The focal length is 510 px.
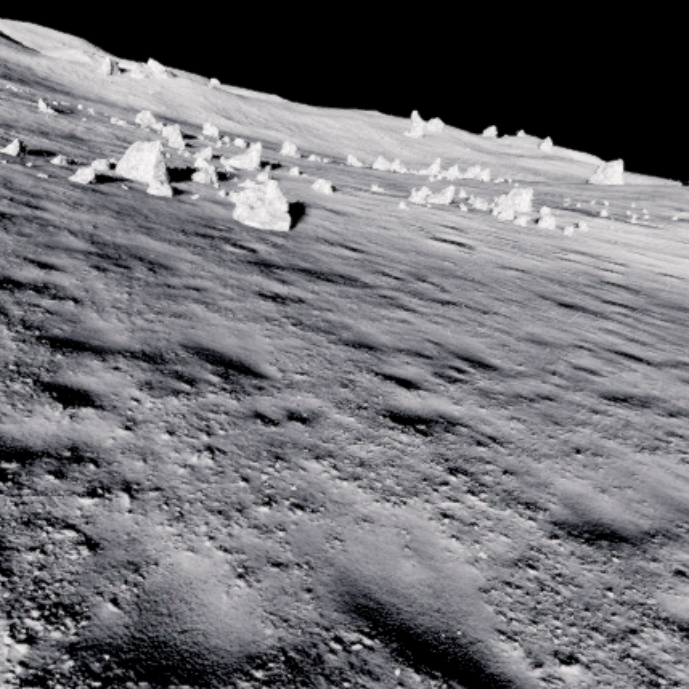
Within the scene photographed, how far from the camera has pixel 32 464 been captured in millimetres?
3766

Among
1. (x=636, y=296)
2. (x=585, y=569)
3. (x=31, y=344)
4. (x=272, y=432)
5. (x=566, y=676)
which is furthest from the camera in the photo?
(x=636, y=296)

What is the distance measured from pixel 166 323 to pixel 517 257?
47.0 feet

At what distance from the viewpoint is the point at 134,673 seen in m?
2.53

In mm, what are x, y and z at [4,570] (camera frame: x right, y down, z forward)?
(-2060, 1369, 2870)

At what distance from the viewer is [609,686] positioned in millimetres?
3302

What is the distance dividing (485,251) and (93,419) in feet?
52.6

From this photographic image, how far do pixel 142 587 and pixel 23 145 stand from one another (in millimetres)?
18320

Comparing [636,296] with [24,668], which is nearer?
[24,668]

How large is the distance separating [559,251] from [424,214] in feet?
19.2

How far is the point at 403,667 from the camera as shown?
9.90 ft

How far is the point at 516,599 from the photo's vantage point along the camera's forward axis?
12.5 ft

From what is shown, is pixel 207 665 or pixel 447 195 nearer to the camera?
pixel 207 665

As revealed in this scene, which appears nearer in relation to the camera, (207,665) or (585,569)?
(207,665)

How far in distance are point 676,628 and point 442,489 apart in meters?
2.02

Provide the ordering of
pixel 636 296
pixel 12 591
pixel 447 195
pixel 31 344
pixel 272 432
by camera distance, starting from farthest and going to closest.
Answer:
pixel 447 195 → pixel 636 296 → pixel 31 344 → pixel 272 432 → pixel 12 591

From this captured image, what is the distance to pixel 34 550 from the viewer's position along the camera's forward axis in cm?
306

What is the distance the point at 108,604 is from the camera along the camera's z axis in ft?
9.37

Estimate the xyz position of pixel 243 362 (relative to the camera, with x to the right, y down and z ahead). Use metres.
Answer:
(-1.30, 0.24, 6.43)

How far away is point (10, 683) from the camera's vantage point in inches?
91.3

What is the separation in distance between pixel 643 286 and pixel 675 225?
17.5 metres

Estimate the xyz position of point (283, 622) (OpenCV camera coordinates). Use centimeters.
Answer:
(-39, 175, 308)

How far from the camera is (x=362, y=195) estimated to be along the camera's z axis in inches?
1015
